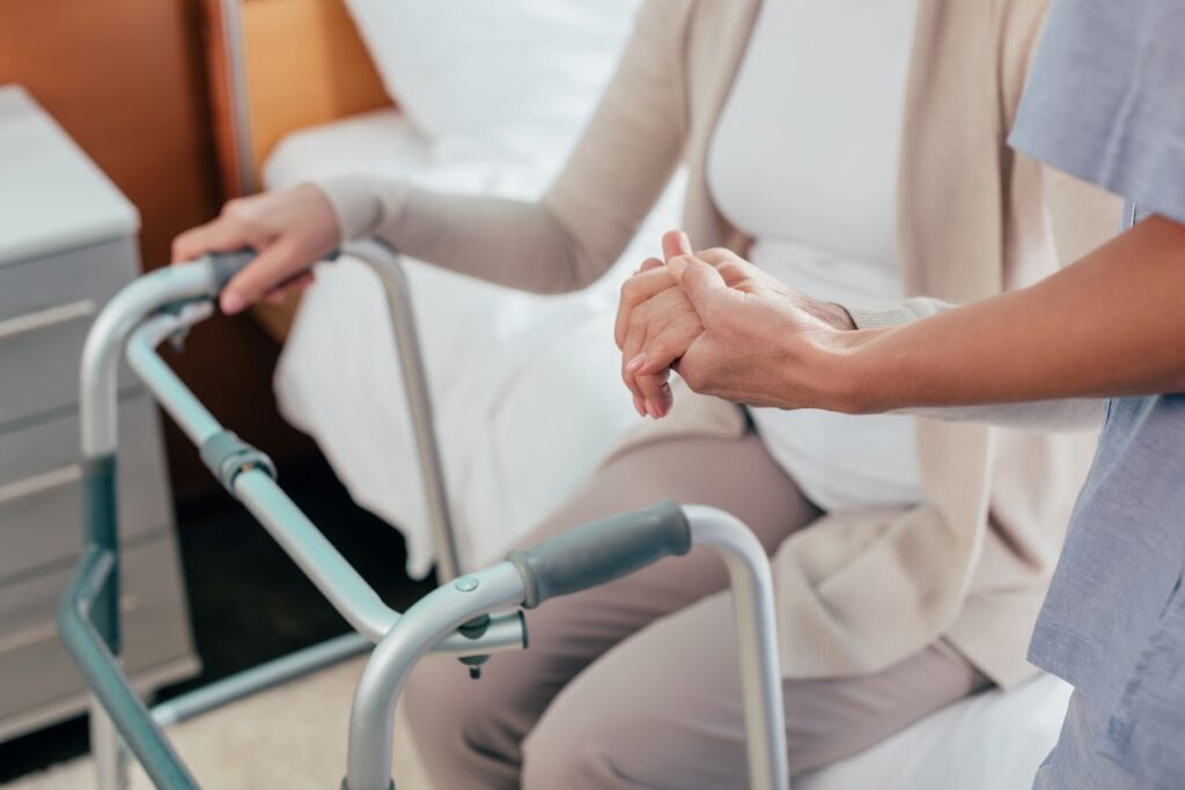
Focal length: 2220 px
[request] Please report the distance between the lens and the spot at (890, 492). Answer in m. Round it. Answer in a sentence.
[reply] Along the camera's viewing axis, the spot at (890, 492) is 1.8 m out.
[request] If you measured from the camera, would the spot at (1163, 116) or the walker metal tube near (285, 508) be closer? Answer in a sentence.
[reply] Comparing the spot at (1163, 116) and the walker metal tube near (285, 508), the smaller distance from the camera belongs to the spot at (1163, 116).
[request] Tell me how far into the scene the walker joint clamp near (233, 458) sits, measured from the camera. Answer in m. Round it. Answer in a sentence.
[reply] By my estimate, the walker joint clamp near (233, 458) is 1.6 m from the camera.
